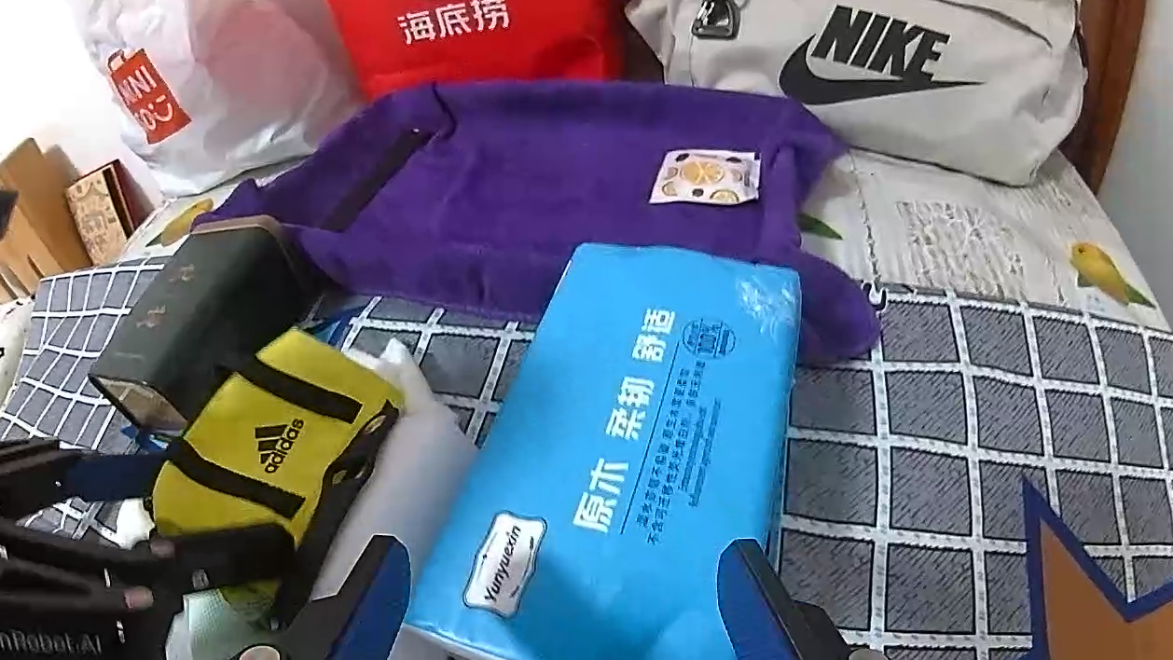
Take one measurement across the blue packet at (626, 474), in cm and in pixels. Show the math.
True size ≈ 8.5 cm
Opposite edges: (485, 444), (775, 506)
Size in the image = √((775 − 485)² + (506 − 444)²) = 297 px
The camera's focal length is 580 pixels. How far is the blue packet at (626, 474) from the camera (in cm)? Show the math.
Depth = focal length × true size / size in the image = 580 × 8.5 / 297 = 16.6 cm
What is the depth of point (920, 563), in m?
0.175
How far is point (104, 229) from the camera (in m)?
0.697
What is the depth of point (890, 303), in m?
0.237
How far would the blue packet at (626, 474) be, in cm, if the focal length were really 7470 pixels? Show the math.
Depth = focal length × true size / size in the image = 7470 × 8.5 / 297 = 213.8 cm
